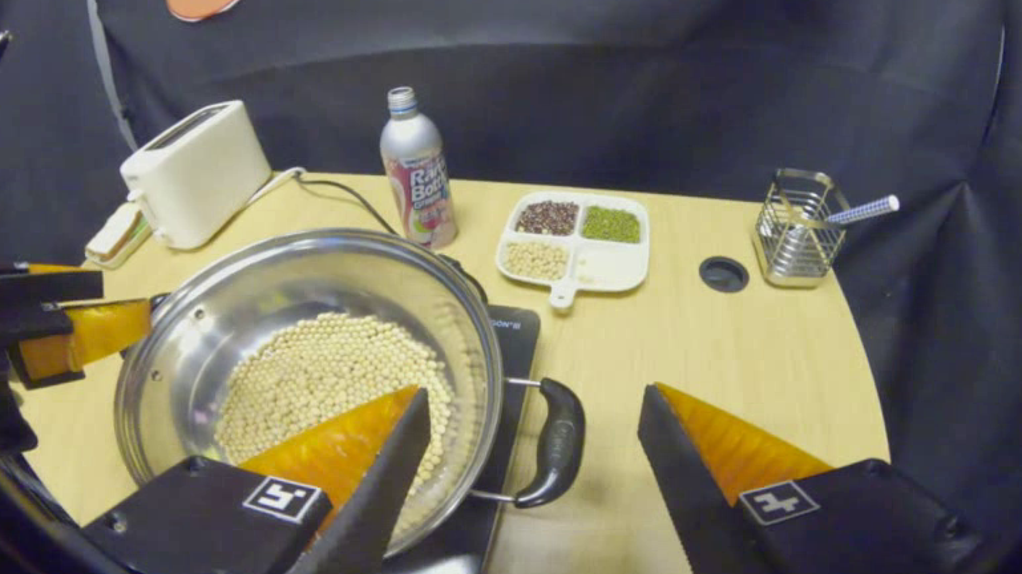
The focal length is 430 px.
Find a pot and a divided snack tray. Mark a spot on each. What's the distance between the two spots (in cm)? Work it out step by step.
Pot: pixel (326, 270), depth: about 28.6 cm
Divided snack tray: pixel (604, 263), depth: about 42.8 cm
Gap in the image plane: about 22.2 cm
Depth gap = 42.8 - 28.6 = 14.2 cm
Total distance = sqrt(gap in the image plane^2 + depth gap^2) = sqrt(22.2^2 + 14.2^2) = 26.4 cm
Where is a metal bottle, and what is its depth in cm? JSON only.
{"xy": [415, 164], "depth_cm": 40.9}
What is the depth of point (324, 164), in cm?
75.3
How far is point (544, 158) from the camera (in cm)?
67.4
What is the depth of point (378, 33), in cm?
56.9
